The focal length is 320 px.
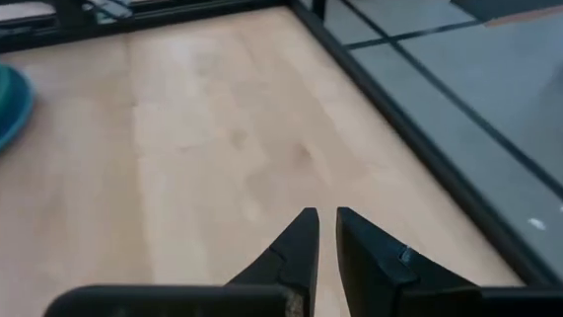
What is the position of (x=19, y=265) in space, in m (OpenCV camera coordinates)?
(-0.231, 0.094, 0.285)

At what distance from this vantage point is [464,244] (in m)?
0.286

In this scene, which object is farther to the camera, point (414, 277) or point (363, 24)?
point (363, 24)

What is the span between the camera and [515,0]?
2.490 m

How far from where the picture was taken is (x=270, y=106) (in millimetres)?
422

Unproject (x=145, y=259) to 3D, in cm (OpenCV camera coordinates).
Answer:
(-12.2, 9.0, 28.7)

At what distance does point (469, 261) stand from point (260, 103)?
29.9 centimetres

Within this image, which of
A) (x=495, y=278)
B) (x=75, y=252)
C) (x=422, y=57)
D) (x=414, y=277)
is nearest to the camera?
(x=414, y=277)

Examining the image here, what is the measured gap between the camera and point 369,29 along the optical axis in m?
2.244

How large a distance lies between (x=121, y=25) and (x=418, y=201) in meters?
0.540

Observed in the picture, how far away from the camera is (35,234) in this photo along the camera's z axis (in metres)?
0.305

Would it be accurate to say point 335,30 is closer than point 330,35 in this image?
No

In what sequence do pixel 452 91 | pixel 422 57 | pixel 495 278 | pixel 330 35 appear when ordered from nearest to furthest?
1. pixel 495 278
2. pixel 330 35
3. pixel 452 91
4. pixel 422 57

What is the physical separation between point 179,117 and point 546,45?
263.2 centimetres

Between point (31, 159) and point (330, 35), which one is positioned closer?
point (31, 159)

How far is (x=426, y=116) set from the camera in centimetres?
162.9

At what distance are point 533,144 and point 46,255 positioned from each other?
1.881 meters

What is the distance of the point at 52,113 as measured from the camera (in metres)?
0.419

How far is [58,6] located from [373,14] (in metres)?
2.319

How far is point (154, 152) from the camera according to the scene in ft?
1.219

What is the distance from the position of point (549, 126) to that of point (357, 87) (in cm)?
169.8

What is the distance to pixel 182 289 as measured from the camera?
0.115 ft

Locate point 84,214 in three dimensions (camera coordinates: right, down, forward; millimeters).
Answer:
(-194, 56, 318)
